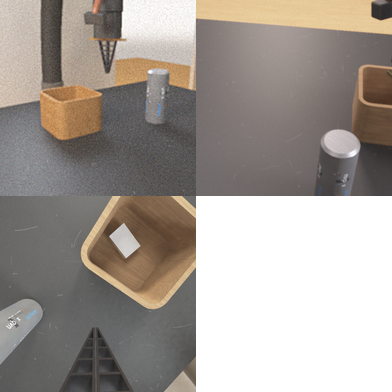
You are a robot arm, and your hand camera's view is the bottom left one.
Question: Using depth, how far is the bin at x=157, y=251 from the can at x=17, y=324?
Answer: 24.9 cm.

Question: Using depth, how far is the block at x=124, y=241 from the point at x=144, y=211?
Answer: 4.9 cm.

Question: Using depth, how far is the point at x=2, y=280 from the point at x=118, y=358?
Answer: 28.0 cm.

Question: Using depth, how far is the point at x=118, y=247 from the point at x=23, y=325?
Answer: 18.6 cm.

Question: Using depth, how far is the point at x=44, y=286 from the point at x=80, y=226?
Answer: 12.4 cm.

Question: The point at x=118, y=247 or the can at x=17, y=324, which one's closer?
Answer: The can at x=17, y=324.

